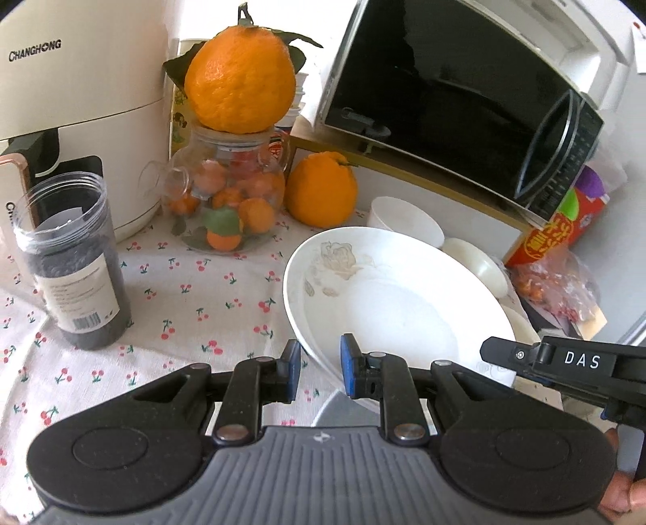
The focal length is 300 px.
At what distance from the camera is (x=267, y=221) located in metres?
0.31

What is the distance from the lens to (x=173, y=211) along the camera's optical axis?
0.907ft

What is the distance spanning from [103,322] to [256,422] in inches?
7.08

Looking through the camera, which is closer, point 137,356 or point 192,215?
point 137,356

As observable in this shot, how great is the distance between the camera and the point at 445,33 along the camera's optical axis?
0.842 ft

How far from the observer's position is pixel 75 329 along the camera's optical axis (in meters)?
0.16

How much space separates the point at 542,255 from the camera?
66.1 cm

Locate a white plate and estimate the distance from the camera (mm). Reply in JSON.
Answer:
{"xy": [384, 306], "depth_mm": 220}

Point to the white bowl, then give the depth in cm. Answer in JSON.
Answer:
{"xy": [403, 220], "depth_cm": 41.7}

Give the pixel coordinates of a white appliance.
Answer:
[76,101]

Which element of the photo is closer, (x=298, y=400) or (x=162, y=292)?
(x=298, y=400)

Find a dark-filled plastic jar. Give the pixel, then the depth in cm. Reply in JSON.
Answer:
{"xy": [76, 263], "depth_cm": 13.4}

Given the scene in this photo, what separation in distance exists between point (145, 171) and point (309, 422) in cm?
24.7

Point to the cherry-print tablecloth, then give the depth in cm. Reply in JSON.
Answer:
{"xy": [194, 299], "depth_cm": 25.0}

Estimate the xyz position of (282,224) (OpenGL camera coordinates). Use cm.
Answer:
(-4.7, 6.2, -36.4)

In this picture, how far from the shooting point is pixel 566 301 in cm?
53.9

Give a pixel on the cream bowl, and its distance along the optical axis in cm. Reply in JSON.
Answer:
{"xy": [477, 263], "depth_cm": 41.0}

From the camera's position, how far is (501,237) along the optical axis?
1.689 ft

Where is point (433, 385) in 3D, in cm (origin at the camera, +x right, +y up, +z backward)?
(3.7, -3.6, -8.9)

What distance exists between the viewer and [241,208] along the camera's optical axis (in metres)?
0.29

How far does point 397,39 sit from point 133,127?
1.000 feet

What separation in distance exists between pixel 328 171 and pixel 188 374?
29.8 centimetres

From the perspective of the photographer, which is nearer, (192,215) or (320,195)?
(192,215)
